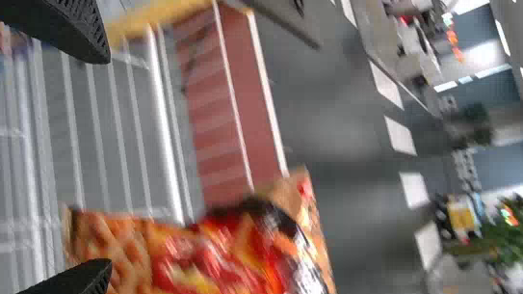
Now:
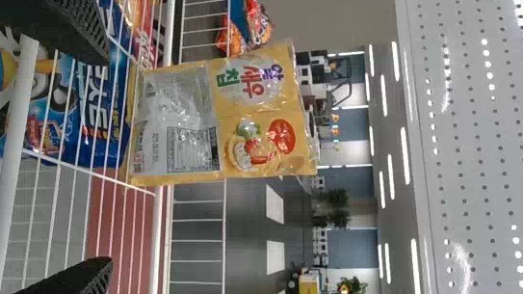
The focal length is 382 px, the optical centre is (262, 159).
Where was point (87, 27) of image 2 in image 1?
on the gripper
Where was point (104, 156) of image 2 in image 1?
hidden
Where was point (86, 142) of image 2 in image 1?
hidden
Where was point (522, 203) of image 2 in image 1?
out of view
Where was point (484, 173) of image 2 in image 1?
out of view
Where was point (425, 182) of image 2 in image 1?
out of view
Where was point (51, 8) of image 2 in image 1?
on the gripper
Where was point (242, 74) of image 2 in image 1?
out of view
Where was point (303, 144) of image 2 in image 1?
out of view
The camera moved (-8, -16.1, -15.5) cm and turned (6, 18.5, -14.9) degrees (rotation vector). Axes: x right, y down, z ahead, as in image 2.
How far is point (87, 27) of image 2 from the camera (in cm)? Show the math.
In image 1: it moves with the camera, so can't triangulate
Depth by eye ≈ 13.8 cm
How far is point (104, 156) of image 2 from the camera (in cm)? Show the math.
In image 1: hidden, so can't triangulate
Depth by eye ≈ 49.5 cm
